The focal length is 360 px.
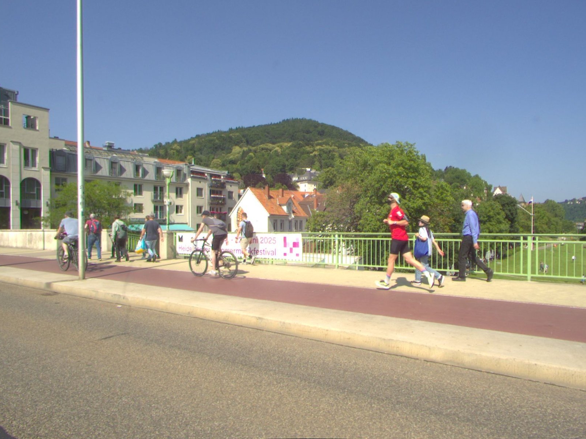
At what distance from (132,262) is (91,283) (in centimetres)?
479

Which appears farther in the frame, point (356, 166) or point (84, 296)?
point (356, 166)

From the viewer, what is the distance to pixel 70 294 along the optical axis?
28.1 feet

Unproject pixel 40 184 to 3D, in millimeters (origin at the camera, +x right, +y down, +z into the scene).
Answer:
(-29183, -3869, 42926)

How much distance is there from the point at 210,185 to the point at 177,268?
50310 mm

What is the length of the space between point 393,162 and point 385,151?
158cm

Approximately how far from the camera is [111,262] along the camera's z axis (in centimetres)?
1368

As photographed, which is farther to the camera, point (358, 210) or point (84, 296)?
point (358, 210)

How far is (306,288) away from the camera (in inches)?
301

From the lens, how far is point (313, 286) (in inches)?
307

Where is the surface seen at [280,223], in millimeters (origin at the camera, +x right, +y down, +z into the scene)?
(-1868, 599, 54840)

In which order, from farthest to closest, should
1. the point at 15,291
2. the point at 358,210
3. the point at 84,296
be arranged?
the point at 358,210, the point at 15,291, the point at 84,296

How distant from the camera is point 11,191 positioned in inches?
1610

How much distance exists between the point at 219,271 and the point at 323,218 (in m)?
26.4

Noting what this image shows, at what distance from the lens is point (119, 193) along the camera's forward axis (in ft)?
145

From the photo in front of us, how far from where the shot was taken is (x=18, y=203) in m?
41.0

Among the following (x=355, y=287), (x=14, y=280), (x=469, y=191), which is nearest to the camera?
(x=355, y=287)

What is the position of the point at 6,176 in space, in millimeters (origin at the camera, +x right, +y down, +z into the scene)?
(-31083, -4457, 40500)

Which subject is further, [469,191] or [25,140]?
[469,191]

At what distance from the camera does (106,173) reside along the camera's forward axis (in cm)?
4916

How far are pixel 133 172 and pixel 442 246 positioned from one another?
51486 mm

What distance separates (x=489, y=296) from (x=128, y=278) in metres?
8.35

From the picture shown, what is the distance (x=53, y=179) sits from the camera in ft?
147
